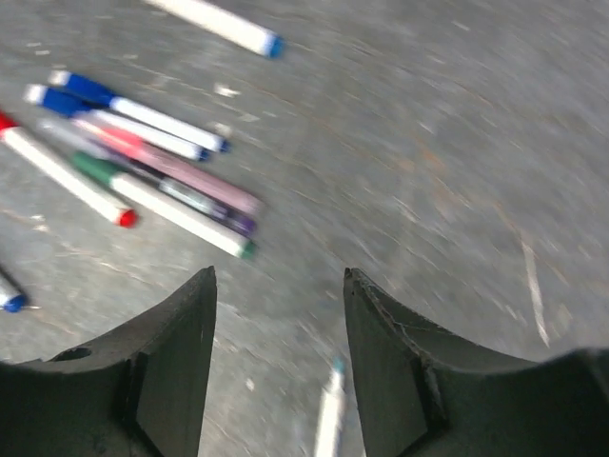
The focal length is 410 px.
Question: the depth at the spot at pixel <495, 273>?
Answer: Its depth is about 262 millimetres.

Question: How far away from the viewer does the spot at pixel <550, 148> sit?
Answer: Roughly 266 millimetres from the viewpoint.

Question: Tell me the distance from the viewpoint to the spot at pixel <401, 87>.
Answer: It's roughly 261 millimetres from the lens.

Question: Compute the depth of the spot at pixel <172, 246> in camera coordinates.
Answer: 251 millimetres.

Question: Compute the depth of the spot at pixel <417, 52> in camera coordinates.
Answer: The spot at pixel <417, 52> sits about 262 millimetres away.

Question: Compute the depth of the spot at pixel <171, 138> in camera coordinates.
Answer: It's 245 millimetres away.

